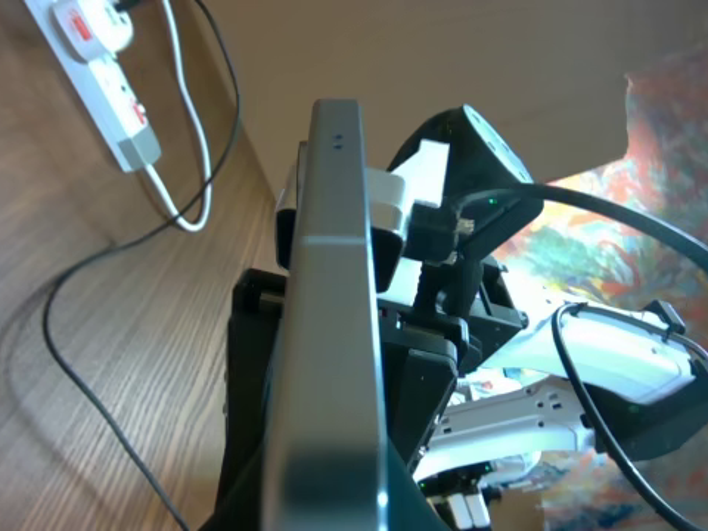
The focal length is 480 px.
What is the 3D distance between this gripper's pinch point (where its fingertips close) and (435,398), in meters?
0.09

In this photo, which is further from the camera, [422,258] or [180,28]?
[180,28]

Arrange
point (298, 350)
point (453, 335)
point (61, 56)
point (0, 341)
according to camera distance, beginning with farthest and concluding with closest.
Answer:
point (61, 56) > point (0, 341) > point (453, 335) > point (298, 350)

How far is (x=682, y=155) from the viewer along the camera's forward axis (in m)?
2.54

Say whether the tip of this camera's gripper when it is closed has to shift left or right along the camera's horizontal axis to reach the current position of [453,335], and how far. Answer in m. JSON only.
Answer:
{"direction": "right", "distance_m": 0.047}

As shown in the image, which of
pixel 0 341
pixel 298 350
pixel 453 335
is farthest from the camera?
pixel 0 341

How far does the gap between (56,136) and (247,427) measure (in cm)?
32.9

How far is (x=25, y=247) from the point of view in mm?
311

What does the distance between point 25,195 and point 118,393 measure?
160 millimetres

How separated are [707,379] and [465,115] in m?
0.30

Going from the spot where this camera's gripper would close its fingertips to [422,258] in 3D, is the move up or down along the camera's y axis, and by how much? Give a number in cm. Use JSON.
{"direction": "up", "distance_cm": 3.6}

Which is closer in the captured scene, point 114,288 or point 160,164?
point 114,288

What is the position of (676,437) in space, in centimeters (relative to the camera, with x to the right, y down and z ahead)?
(26.5, 14.2, 40.1)

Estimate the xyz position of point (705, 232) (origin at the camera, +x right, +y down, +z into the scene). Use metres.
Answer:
(1.989, -0.187, 2.770)

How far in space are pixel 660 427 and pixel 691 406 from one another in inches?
1.20

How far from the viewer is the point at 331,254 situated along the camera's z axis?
8.6 centimetres

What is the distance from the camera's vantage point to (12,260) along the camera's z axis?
0.30 meters

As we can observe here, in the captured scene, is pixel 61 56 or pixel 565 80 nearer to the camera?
pixel 61 56

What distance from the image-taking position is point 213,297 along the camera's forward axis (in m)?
0.56

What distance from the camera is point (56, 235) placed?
34.2 centimetres

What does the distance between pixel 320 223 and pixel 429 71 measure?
0.79 metres

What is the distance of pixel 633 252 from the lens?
112.88 inches

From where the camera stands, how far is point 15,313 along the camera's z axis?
0.952 feet

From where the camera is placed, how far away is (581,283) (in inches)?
117.38

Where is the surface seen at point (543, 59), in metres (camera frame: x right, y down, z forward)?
(0.313, -0.340, 0.801)

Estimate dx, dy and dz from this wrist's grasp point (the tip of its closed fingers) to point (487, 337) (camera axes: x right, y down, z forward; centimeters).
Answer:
(8.9, 1.1, 21.1)

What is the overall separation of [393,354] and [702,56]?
9.356 ft
